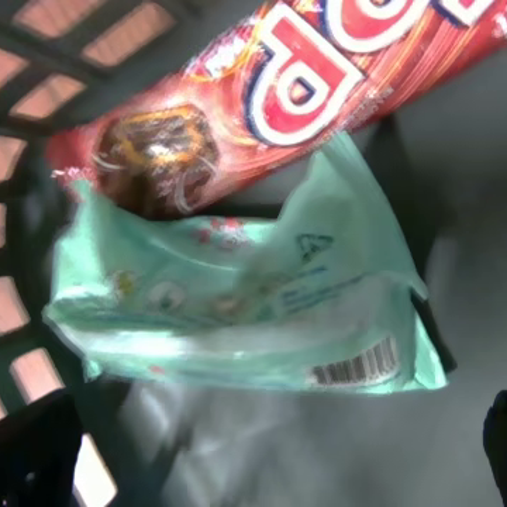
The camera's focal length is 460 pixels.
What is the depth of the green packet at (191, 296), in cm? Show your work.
Actual span ≈ 10.4 cm
Opposite edges: (50, 322), (410, 257)
Span in the image = √((410 - 50)² + (322 - 257)²) = 366 px
Distance = focal length × actual span / span in the image = 460 × 10.4 / 366 = 13.1 cm
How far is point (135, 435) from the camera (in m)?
0.180
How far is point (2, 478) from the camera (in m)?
0.071
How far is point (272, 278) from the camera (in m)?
0.129
